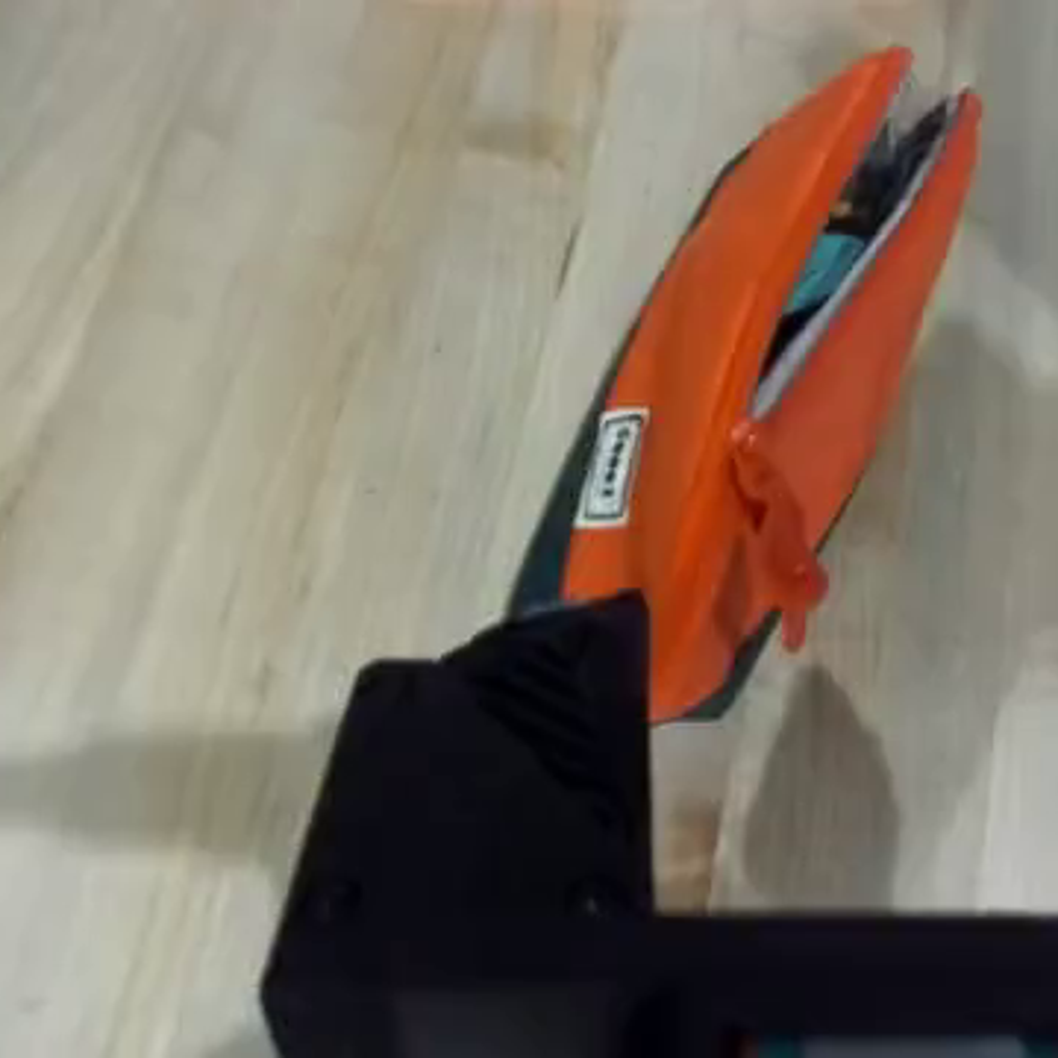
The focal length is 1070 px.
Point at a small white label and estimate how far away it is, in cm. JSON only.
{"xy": [621, 424], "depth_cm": 32.0}
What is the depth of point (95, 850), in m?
0.296
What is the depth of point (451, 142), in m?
0.380
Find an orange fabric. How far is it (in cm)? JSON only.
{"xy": [745, 486], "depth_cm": 27.0}
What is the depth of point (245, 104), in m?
0.364
